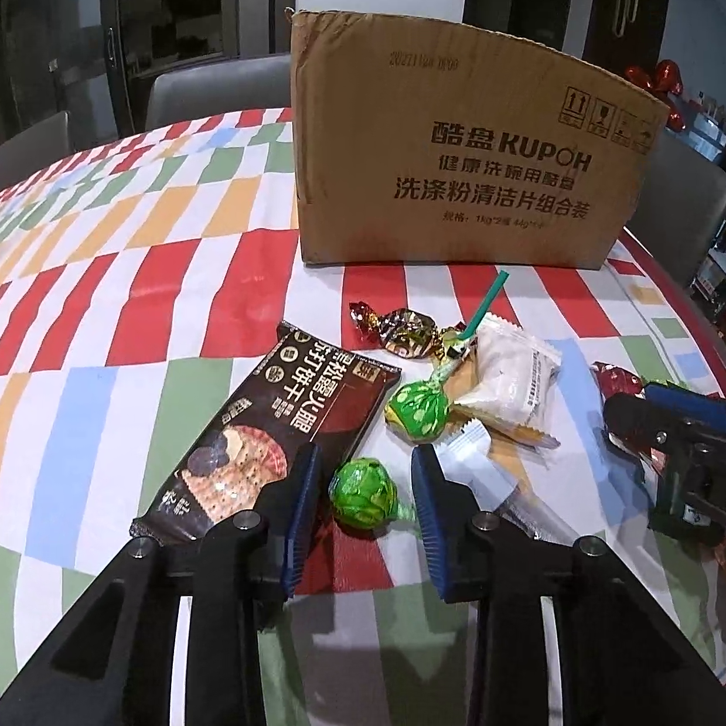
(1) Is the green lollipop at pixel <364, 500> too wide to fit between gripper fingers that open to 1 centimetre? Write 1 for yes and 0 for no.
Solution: 1
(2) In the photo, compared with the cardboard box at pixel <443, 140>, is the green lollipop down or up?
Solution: down
